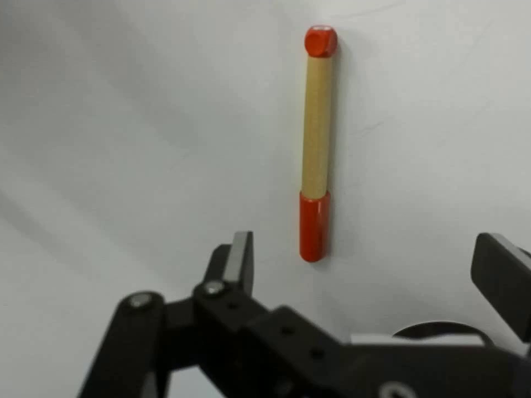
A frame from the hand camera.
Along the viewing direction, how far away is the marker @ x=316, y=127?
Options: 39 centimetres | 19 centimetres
19 centimetres
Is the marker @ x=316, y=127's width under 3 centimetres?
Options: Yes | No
Yes
